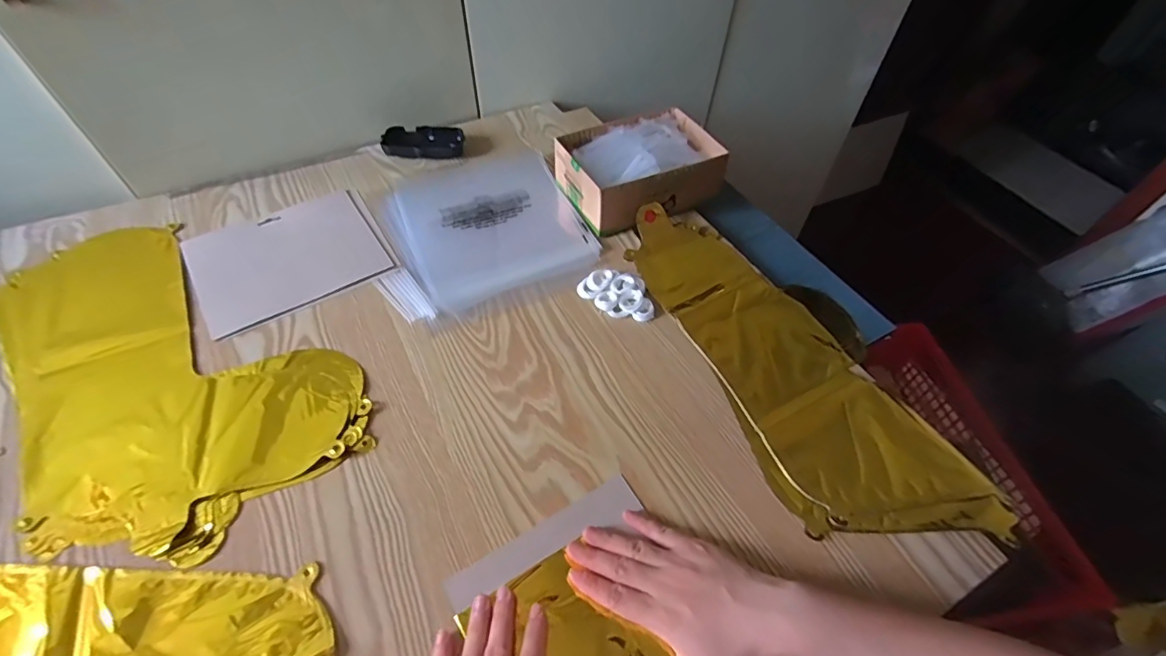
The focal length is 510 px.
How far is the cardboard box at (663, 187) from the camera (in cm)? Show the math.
Edge pixels: (566, 196), (724, 146)
Actual size ≈ 21.2 cm
Apparent size = √((724 − 566)² + (196 − 146)²) = 166 px
Depth = focal length × actual size ÷ apparent size = 510 × 21.2 ÷ 166 = 65.1 cm
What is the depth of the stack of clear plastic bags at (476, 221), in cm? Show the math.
Edge pixels: (403, 261), (571, 204)
Actual size ≈ 21.9 cm
Apparent size = √((571 − 403)² + (261 − 204)²) = 177 px
Depth = focal length × actual size ÷ apparent size = 510 × 21.9 ÷ 177 = 63.1 cm
